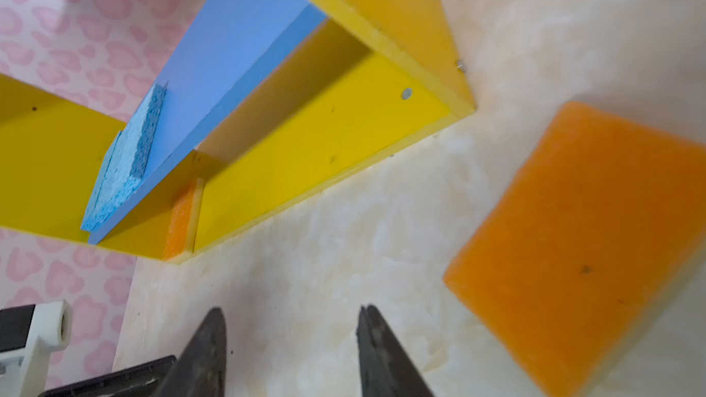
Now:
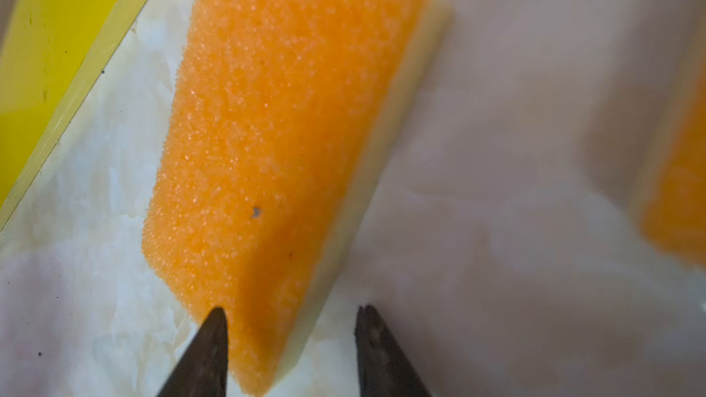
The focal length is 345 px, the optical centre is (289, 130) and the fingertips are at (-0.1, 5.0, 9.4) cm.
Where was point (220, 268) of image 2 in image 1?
[538, 302]
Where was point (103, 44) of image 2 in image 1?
[409, 138]
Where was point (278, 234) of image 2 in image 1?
[608, 286]
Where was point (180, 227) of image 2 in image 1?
[497, 270]
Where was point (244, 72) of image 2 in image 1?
[587, 184]
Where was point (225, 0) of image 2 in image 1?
[575, 141]
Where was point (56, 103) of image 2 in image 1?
[345, 166]
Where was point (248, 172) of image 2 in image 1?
[581, 243]
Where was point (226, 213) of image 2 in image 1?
[551, 267]
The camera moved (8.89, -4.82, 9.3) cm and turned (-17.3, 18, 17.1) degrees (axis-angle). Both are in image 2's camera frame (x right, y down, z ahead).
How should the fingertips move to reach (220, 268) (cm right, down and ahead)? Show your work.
Match in image 1: (538, 302)
Lens distortion: small
Corrected for the turn = (538, 302) rotated by (17.3, -18, -17.1) degrees = (407, 123)
Parallax in x = 407 - 220 = 187 px
Pixels from centre = 407 - 289 = 118 px
Depth = (focal length * move right - pixels from centre * move ahead) / parallax = (345 * 8.89 - 118 * 9.3) / 187 = (3067.05 - 1097.4) / 187 = 1969.65 / 187 = 10.5 cm
Right of the camera ≈ -2.1 cm
Down from the camera ≈ 4.0 cm
Offset = (right, down, depth) - fingertips = (-2.1, 4.0, 10.5) - (-0.1, 5.0, 9.4) = (-2.0, -1.0, 1.1) cm
If I closed now, would that point be between the fingertips? maybe
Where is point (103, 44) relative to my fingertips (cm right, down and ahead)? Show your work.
Match in image 1: (409, 138)
Lens distortion: small
Corrected for the turn = (409, 138) rotated by (17.3, -18, -17.1) degrees = (281, 14)
Parallax in x = 281 - 103 = 178 px
Pixels from centre = 281 - 289 = -8 px
Depth = (focal length * move right - pixels from centre * move ahead) / parallax = (345 * 8.89 - (-8) * 9.3) / 178 = (3067.05 - (-74.4)) / 178 = 3141.45 / 178 = 17.6 cm
Right of the camera ≈ -9.6 cm
Down from the camera ≈ -4.1 cm
Offset = (right, down, depth) - fingertips = (-9.6, -4.1, 17.6) - (-0.1, 5.0, 9.4) = (-9.5, -9.1, 8.2) cm
If I closed now, would that point be between the fingertips? no
